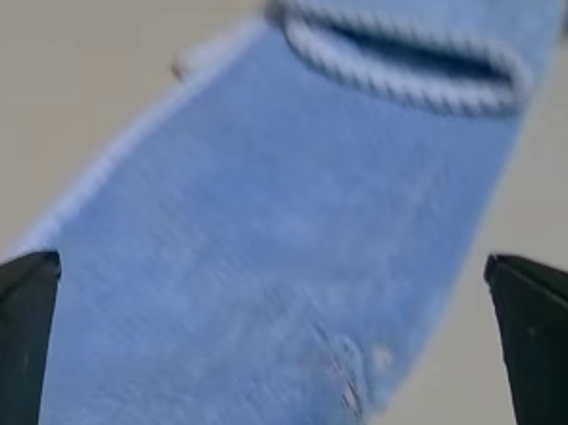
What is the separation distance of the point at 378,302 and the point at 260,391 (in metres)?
0.05

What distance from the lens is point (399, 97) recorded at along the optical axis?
28.6 cm

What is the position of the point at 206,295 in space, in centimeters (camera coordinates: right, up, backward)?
(-2.1, -2.2, -20.4)

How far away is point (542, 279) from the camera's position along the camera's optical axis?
10.9 centimetres

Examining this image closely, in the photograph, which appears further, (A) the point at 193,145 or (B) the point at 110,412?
(A) the point at 193,145

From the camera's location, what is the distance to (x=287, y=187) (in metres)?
0.24

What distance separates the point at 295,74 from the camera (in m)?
0.28

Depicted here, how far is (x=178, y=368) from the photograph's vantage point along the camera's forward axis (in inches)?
7.32

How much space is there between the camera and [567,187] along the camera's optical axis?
0.940 ft

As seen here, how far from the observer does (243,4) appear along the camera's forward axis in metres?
0.32

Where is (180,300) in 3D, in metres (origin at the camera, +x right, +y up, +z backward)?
(-0.028, -0.023, -0.200)

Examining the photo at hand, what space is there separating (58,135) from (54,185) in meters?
0.02

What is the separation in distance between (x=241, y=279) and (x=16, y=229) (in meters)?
0.07

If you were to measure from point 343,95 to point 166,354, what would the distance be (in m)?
0.13

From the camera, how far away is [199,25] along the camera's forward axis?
30.5 centimetres

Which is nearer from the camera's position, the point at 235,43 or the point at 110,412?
the point at 110,412

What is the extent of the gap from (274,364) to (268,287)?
0.02 m

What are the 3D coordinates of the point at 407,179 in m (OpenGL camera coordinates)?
(0.040, 0.011, -0.257)

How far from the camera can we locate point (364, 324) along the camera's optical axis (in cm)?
21.2

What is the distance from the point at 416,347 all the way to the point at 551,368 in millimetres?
118

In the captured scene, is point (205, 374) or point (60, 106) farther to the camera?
point (60, 106)
